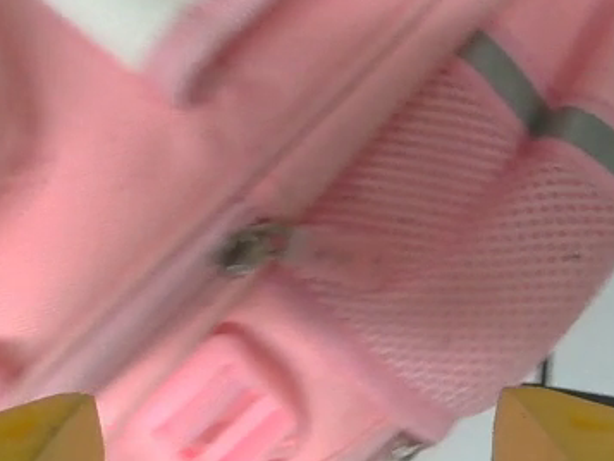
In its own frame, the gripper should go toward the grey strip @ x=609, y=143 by 7.9 centimeters to the right and 0.5 centimeters up.
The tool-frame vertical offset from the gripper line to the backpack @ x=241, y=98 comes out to 2.4 centimeters up.
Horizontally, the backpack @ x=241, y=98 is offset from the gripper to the left.
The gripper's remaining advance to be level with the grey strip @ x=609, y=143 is 8.6 centimeters.
